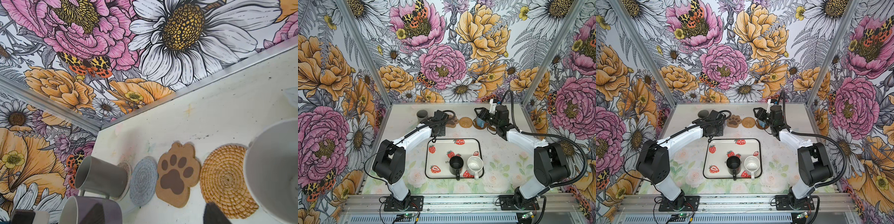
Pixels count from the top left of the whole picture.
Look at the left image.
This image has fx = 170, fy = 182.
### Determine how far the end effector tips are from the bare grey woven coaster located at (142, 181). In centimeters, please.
About 34.5 centimeters.

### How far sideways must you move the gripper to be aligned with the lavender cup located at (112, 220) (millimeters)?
68 millimeters to the left, roughly.

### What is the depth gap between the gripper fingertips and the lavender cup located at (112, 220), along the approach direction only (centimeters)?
I'd say 12.4 centimeters.

